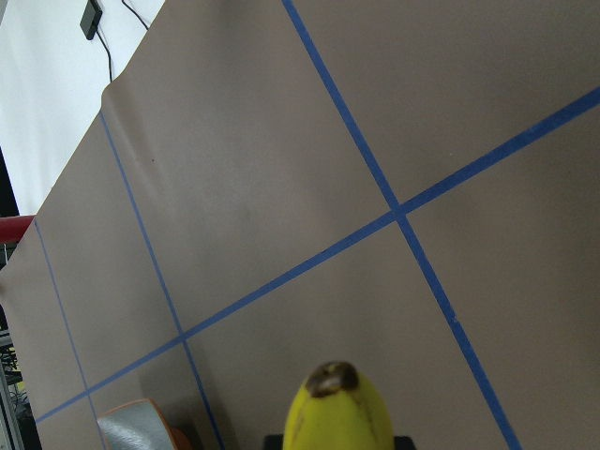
How far does the camera sit from the spot at (327, 167)?
Answer:
approx. 43.3 cm
Tell me: the spot at (57, 146) or the spot at (160, 423), which is nearer the camera?
Answer:
the spot at (160, 423)
Depth to the spot at (367, 42), please.
Answer:
approx. 39.0 cm
closer to camera: the spot at (133, 281) or the spot at (245, 247)?
Answer:
the spot at (245, 247)
